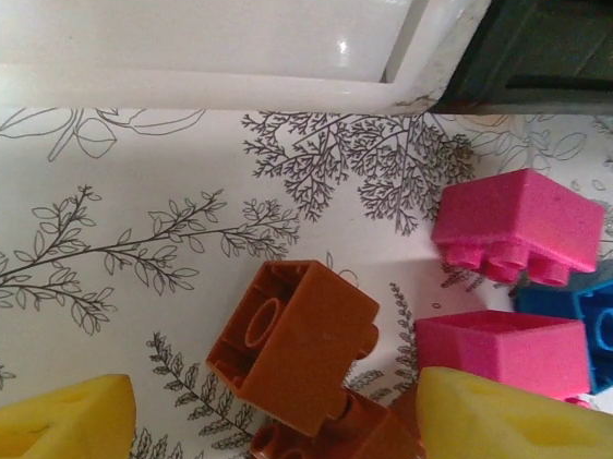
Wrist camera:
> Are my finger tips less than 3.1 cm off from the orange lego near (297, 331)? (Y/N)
Y
